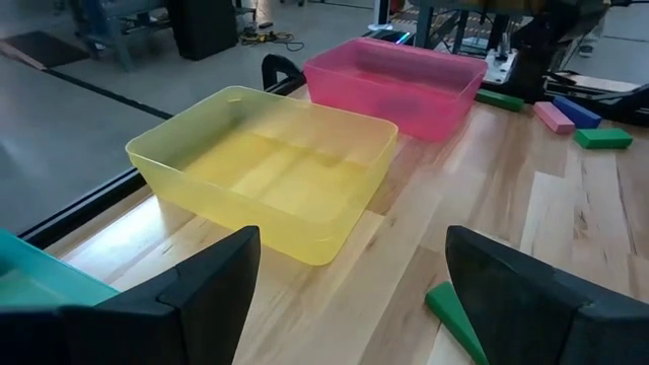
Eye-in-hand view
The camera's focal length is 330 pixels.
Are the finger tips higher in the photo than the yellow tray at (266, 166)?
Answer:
no
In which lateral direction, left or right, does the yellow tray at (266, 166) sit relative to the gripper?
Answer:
left
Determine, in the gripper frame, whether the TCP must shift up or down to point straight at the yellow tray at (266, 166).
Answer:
down
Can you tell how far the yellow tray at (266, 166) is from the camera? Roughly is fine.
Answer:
428 mm
